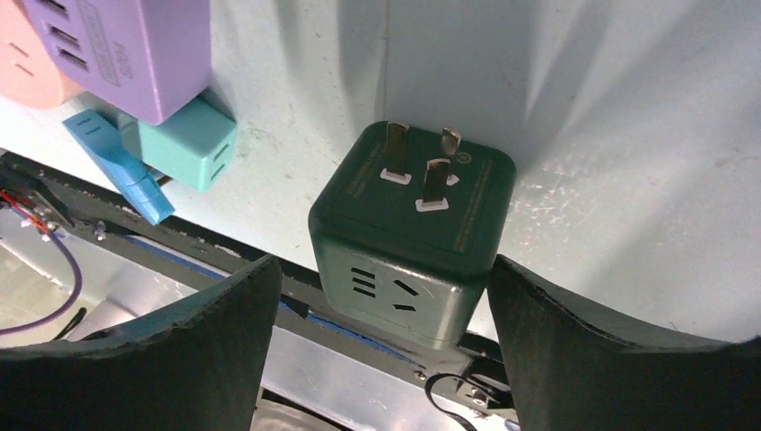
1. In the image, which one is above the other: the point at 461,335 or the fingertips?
the fingertips
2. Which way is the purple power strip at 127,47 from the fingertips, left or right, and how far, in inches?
left 3.3 inches
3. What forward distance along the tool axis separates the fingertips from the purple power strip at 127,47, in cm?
4.2 centimetres
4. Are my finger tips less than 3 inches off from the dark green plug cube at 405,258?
yep
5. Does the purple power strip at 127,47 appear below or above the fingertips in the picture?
above
